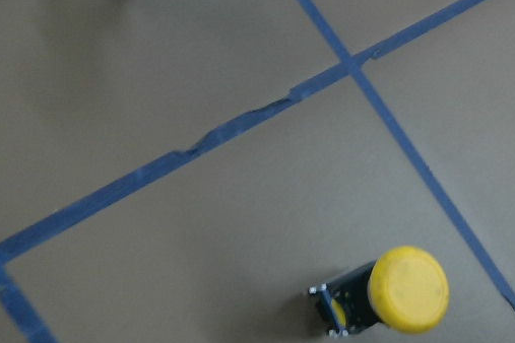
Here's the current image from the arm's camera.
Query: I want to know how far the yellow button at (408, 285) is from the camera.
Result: Close to 20.3 cm.
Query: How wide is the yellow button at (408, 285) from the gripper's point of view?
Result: I'd put it at 3.6 cm.
